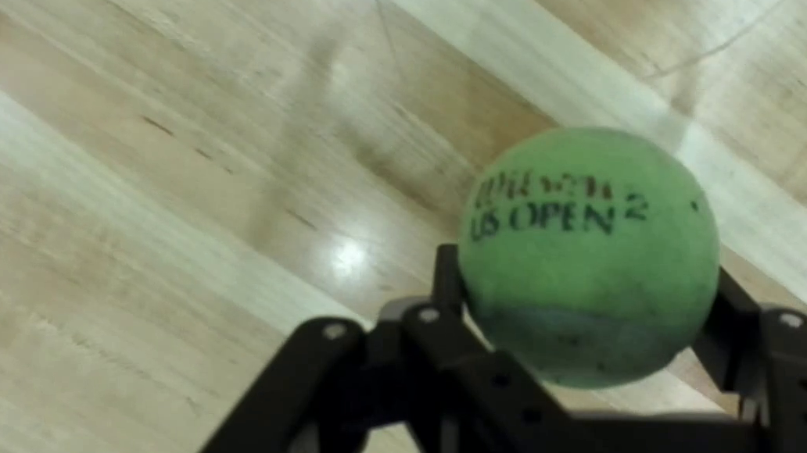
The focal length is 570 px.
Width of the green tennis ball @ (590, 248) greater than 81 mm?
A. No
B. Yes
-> A
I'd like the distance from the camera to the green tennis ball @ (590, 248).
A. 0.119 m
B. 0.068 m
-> A
